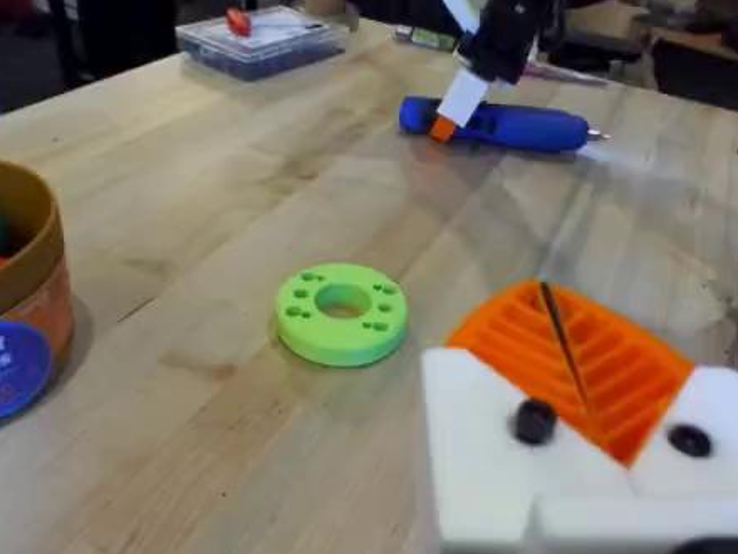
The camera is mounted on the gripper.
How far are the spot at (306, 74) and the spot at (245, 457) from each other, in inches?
22.9 in
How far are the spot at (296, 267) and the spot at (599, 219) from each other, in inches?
11.6 in
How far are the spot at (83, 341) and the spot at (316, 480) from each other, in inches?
7.0 in
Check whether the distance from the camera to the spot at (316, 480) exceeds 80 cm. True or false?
False
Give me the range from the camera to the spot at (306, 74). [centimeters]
79.1 cm
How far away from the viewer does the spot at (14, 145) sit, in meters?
0.581 m
